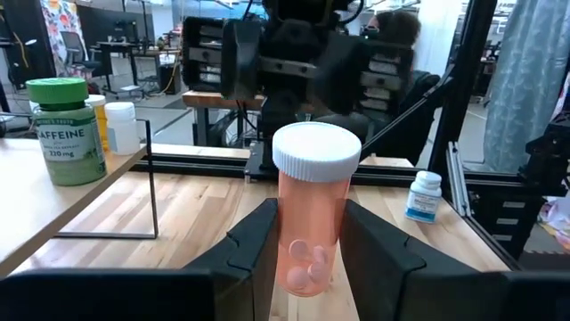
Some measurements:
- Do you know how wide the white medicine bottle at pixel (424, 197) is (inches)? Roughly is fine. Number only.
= 2
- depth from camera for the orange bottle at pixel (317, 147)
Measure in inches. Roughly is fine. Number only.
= 3
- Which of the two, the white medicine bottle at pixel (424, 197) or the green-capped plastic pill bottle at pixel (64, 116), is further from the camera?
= white medicine bottle
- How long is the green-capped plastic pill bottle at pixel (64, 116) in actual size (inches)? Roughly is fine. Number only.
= 4
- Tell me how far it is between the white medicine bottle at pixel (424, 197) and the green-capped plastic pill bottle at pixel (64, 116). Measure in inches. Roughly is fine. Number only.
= 21
